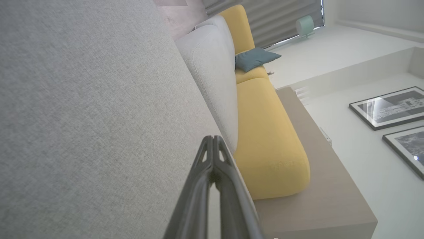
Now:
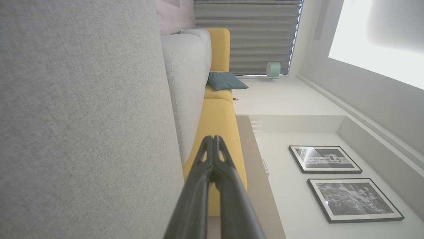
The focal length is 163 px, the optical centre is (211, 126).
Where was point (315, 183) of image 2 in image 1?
[394, 138]
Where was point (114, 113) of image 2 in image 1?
[148, 117]
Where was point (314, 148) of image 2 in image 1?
[382, 98]
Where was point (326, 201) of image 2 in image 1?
[415, 156]
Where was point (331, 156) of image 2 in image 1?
[407, 101]
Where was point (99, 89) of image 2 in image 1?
[128, 100]
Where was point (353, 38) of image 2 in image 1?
out of view
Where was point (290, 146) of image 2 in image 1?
[350, 105]
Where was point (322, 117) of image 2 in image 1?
[383, 58]
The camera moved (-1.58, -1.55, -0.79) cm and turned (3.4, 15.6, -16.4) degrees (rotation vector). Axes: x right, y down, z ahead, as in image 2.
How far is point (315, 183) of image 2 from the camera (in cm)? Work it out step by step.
In image 1: (394, 138)
Lens distortion: too large to triangulate
Estimated depth ≈ 148.8 cm
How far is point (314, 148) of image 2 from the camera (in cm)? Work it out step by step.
In image 1: (382, 98)
Lens distortion: too large to triangulate
Estimated depth ≈ 192.8 cm
